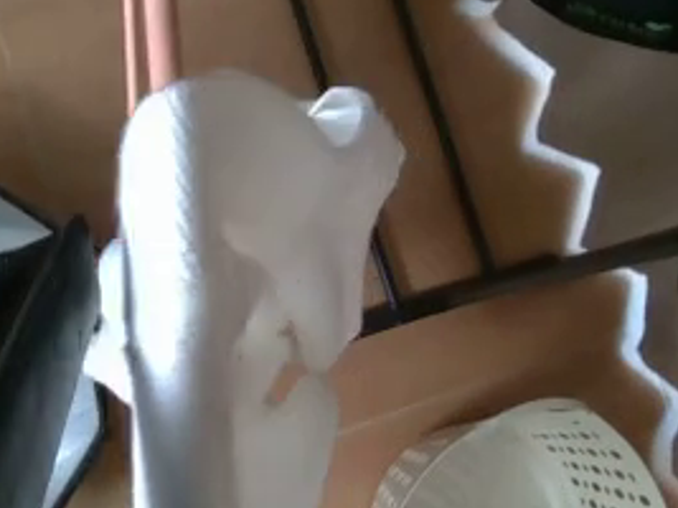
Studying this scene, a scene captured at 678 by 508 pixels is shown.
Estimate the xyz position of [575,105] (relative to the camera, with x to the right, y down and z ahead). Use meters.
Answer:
(0.344, -0.218, 1.227)

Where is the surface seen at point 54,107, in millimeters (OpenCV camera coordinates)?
(-435, -222, 1257)

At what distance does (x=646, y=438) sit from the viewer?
1.293m

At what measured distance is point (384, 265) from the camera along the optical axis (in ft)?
4.065

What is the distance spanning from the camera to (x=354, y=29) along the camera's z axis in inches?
50.67

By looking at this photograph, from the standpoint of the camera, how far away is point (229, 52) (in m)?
1.281

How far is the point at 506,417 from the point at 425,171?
44.8 centimetres

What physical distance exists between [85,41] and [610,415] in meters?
0.996

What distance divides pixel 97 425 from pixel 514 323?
0.637 metres

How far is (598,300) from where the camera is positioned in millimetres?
1306

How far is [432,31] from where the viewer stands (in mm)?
1301

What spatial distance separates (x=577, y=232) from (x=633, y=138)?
0.724 ft

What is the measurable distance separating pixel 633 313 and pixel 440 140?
0.412 metres

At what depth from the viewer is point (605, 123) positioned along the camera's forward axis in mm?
1165

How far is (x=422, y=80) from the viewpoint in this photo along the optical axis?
1.281 metres

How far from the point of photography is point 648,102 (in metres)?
1.054

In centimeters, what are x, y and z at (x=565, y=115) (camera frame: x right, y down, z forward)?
(33.8, -20.8, 125.7)
